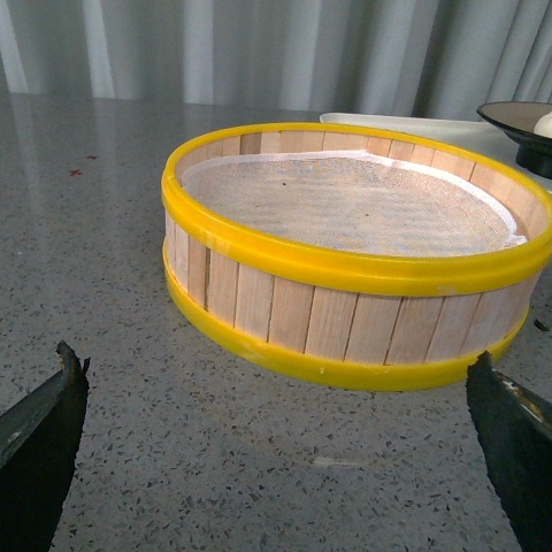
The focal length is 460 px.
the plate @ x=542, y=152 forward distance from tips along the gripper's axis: 13.3 inches.
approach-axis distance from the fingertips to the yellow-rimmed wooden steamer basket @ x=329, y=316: 3.2 inches.
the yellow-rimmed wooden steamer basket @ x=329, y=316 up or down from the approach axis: Down.
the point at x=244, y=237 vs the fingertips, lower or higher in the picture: Higher.
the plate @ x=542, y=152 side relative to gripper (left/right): Right.
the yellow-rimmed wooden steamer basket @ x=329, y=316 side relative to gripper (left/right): Right.
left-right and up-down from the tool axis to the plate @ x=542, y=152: Right by 10.7 inches / down by 1.3 inches.
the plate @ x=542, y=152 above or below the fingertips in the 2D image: Above.
